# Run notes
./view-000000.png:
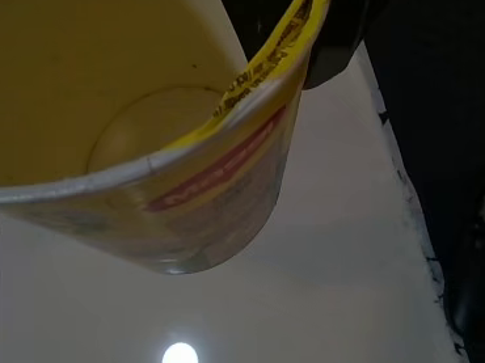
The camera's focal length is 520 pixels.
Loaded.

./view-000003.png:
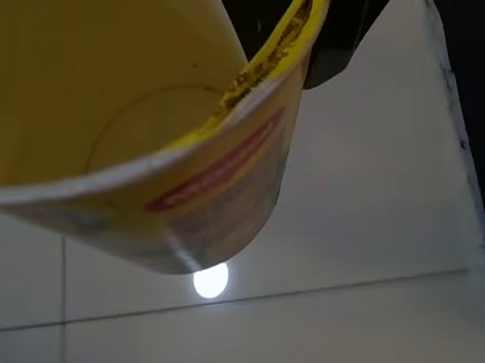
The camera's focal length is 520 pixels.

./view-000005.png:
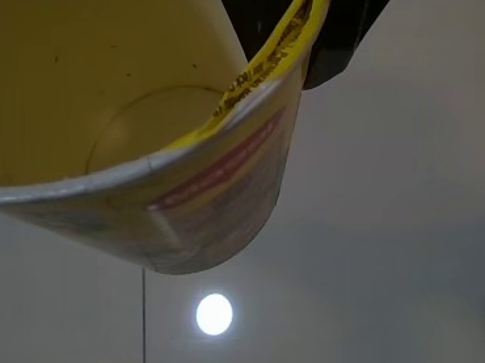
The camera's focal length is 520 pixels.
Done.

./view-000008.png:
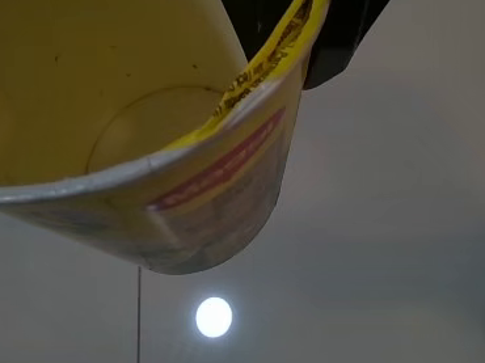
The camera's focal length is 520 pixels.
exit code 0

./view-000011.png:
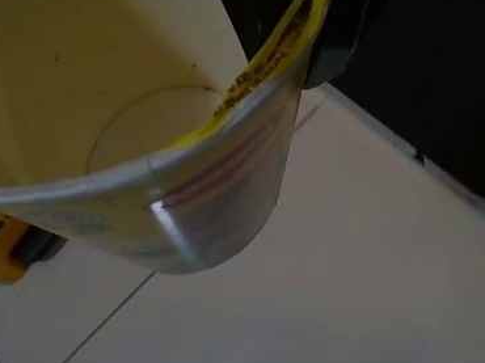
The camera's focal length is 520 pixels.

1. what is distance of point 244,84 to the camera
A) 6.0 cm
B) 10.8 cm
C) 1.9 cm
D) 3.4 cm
A
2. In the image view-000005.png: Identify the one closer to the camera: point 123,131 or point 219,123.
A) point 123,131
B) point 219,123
B
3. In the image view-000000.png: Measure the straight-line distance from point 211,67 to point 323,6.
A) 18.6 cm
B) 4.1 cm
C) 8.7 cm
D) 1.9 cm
C
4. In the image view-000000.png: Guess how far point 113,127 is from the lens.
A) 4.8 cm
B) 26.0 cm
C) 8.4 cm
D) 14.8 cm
D
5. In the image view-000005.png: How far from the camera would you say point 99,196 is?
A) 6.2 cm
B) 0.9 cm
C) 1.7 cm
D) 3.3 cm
A
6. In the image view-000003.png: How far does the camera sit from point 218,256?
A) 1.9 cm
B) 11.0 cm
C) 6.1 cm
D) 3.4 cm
B
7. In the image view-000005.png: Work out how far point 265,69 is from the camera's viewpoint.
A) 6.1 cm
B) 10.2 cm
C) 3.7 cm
A
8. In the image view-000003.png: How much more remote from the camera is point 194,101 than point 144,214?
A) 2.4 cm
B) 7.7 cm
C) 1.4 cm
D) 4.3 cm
B
